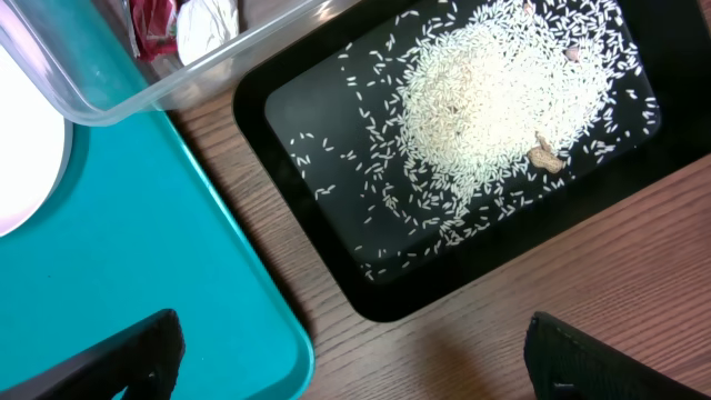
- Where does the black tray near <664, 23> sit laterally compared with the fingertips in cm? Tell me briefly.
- About 20 cm right, I think.
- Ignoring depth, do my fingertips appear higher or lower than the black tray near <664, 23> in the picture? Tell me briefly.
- In the picture, the fingertips appear lower than the black tray near <664, 23>.
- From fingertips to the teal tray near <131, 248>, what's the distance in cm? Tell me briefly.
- My estimate: 24 cm.
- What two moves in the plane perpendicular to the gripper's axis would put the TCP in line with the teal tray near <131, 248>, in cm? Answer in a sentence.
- Go 17 cm left and 8 cm down.
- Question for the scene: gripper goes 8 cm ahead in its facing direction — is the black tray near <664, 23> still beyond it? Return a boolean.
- True
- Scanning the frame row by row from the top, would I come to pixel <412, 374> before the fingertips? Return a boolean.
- False.
